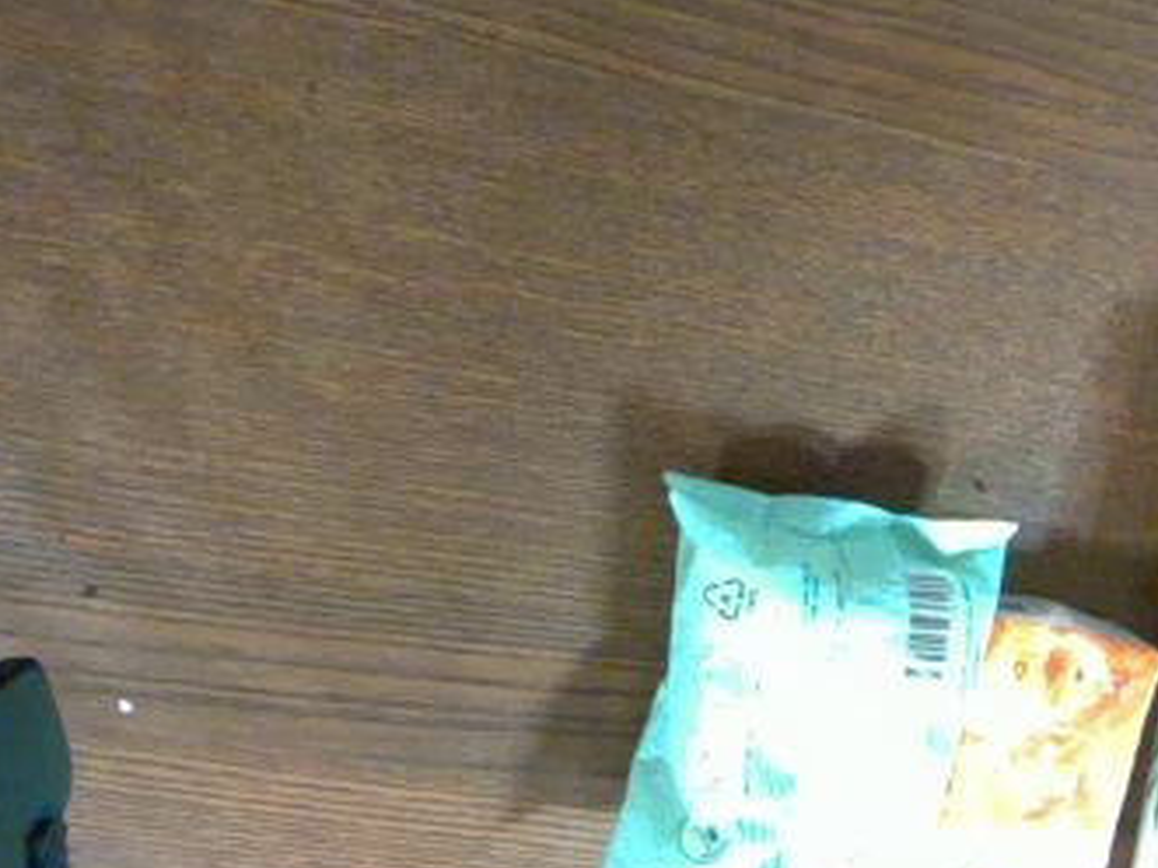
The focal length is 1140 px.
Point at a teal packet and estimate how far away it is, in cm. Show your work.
Pixel: (834, 593)
Opposite edges: (655, 704), (951, 760)
Apparent size = sqrt((951 - 655)^2 + (760 - 704)^2) = 301 px
True size ≈ 6.7 cm
Distance = focal length * true size / apparent size = 1140 * 6.7 / 301 = 25.4 cm
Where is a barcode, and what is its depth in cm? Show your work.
Pixel: (928, 642)
Opposite edges: (930, 575), (930, 677)
Apparent size = 677 - 575 = 102 px
True size ≈ 2.2 cm
Distance = focal length * true size / apparent size = 1140 * 2.2 / 102 = 24.6 cm
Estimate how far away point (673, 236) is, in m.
0.270
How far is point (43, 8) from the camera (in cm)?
24.9
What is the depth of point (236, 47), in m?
0.254
